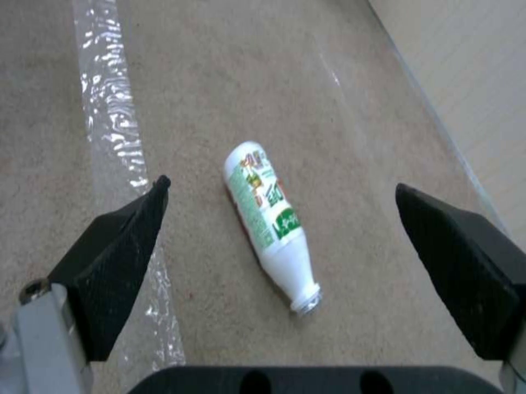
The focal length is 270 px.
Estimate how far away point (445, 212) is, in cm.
9.4
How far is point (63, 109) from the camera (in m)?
0.26
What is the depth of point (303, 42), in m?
0.56
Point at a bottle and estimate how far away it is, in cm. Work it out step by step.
Position in the image: (269, 219)
Edge pixels: (249, 238), (297, 217)
Apparent span = √((297 - 249)² + (238 - 217)²) = 52 px
Actual span ≈ 5.2 cm
Distance from the camera = focal length × actual span / apparent span = 270 × 5.2 / 52 = 27.0 cm
